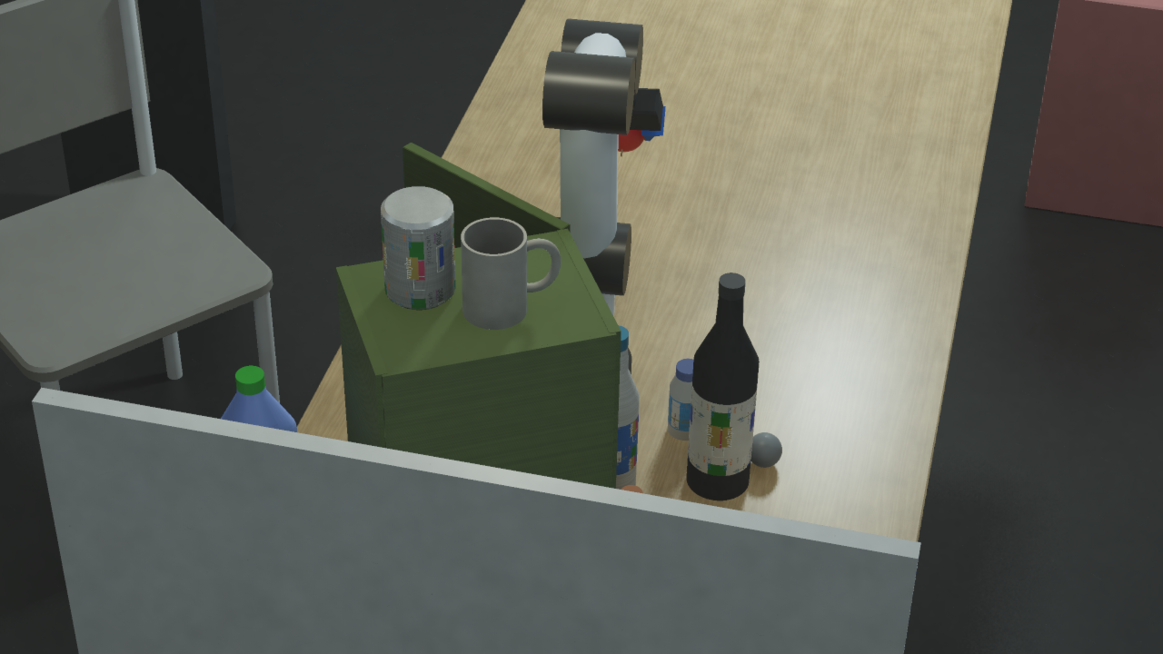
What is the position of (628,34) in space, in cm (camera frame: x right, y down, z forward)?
(5.8, -36.6, 268.3)

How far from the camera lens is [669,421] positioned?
2.655m

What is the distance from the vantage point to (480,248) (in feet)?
7.261

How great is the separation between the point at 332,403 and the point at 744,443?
21.10 inches

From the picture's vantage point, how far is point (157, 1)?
4.063 meters

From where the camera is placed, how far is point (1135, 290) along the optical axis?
4.284 m

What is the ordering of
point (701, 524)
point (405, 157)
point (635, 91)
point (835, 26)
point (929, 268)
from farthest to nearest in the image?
point (835, 26)
point (929, 268)
point (635, 91)
point (405, 157)
point (701, 524)

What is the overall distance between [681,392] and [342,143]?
7.208 ft

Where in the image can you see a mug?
[500,272]

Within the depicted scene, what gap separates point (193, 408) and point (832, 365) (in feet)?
5.167

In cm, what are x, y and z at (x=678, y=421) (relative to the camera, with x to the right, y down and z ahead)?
(11.9, 11.7, 264.0)

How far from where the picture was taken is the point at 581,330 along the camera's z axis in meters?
2.205

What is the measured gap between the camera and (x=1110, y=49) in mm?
4237

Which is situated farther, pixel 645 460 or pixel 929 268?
pixel 929 268

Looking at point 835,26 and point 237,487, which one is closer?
point 237,487

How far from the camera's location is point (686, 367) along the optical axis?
8.556ft

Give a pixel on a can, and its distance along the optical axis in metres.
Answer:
(418, 247), 2.173 metres

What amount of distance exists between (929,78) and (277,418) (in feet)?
4.756

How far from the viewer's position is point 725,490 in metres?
2.561
